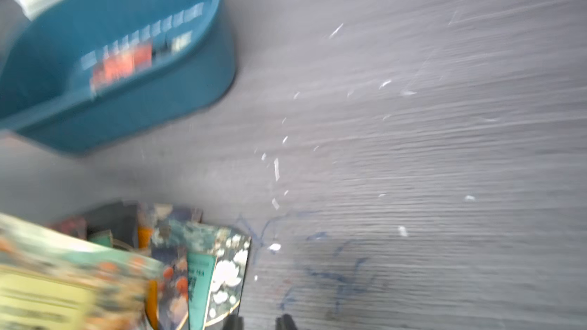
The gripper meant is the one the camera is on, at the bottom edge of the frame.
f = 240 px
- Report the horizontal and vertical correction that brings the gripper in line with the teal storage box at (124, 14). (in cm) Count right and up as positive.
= [-16.4, +13.4]
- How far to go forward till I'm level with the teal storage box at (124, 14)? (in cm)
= 25.9
